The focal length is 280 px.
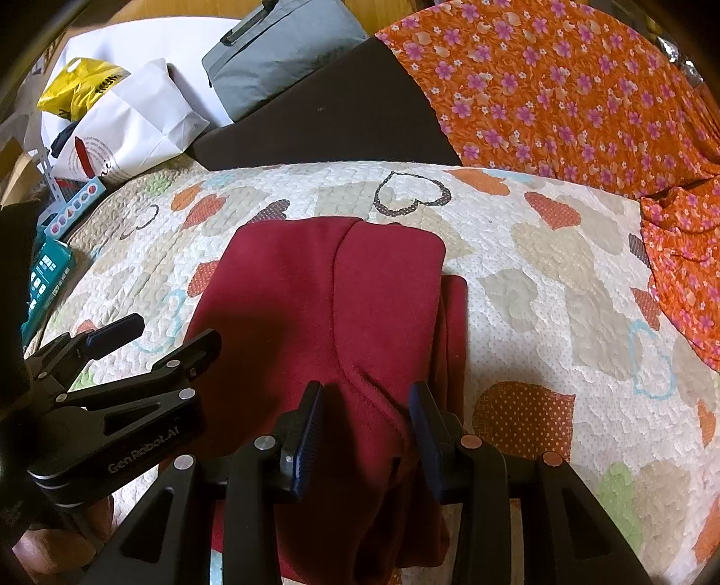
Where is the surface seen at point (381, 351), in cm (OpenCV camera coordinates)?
(1.0, 1.7, 14.3)

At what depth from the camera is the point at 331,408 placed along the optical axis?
0.425ft

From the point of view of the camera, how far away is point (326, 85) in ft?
1.23

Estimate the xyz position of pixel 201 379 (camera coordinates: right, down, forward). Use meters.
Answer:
(-0.099, 0.037, 0.148)

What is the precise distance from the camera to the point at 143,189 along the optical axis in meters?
0.49

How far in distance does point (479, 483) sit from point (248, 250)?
0.733 feet

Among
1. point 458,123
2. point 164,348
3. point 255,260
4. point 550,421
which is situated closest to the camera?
point 550,421

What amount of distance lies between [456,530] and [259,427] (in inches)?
5.17

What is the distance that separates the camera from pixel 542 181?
35.3 centimetres

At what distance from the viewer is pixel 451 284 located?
0.745 feet

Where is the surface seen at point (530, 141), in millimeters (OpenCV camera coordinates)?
(295, -311, 345)

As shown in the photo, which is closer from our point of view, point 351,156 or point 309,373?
point 309,373

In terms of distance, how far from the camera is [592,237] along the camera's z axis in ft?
0.86

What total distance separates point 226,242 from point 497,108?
18.95 inches

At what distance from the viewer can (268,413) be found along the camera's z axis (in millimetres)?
134

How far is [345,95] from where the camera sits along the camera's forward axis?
38.0 cm

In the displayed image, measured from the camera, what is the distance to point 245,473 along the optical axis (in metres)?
0.06

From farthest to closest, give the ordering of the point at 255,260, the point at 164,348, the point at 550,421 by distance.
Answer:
1. the point at 164,348
2. the point at 255,260
3. the point at 550,421

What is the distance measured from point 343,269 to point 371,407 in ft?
0.30

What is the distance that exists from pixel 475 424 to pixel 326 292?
0.13 m

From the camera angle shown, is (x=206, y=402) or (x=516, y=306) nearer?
(x=206, y=402)

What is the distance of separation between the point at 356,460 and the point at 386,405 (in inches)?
1.15

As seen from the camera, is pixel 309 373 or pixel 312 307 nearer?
pixel 309 373
